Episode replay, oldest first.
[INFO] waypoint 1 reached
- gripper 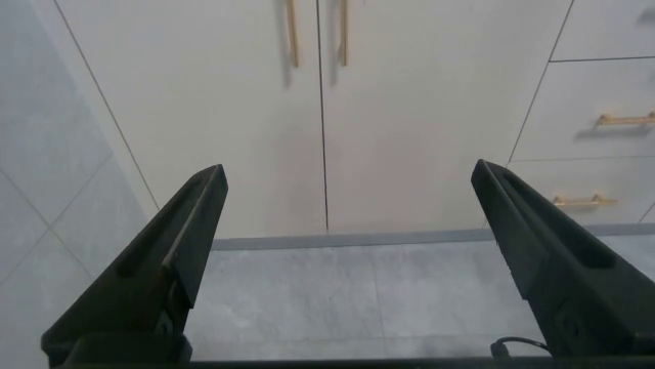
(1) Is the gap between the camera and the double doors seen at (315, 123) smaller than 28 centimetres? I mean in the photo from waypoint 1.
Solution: Nope.
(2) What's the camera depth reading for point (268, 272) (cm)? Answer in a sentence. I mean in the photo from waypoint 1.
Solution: The z-distance from the camera to point (268, 272) is 95.0 centimetres.
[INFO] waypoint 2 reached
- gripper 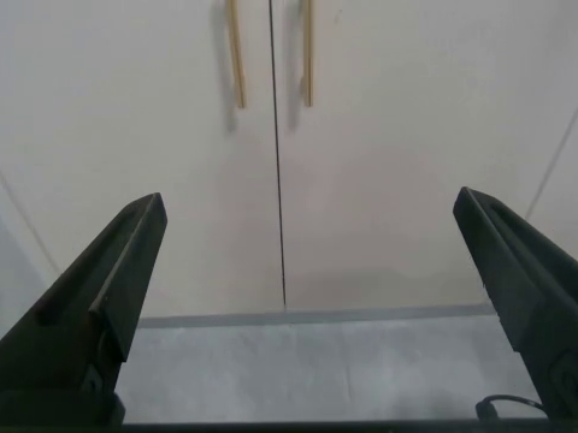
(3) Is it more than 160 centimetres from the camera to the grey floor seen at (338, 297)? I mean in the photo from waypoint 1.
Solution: Nope.
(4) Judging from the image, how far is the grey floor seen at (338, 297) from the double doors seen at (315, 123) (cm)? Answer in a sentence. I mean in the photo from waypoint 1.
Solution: The straight-line distance between the grey floor seen at (338, 297) and the double doors seen at (315, 123) is 47.1 centimetres.
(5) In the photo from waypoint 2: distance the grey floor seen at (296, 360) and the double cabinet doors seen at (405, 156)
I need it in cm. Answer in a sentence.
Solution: Taking depth into account, the grey floor seen at (296, 360) and the double cabinet doors seen at (405, 156) are 51.4 centimetres apart.
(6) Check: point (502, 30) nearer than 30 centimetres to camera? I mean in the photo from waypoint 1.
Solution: Nope.
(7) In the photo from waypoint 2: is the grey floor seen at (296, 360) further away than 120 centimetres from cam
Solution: Nope.
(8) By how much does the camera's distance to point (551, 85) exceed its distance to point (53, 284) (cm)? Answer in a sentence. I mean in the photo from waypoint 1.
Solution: How much farther point (551, 85) is than point (53, 284) from the camera: 9.5 centimetres.
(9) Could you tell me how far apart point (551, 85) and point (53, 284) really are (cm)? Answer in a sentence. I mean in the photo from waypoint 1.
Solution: In the real scene, point (551, 85) and point (53, 284) are separated by 96.4 centimetres, point to point.
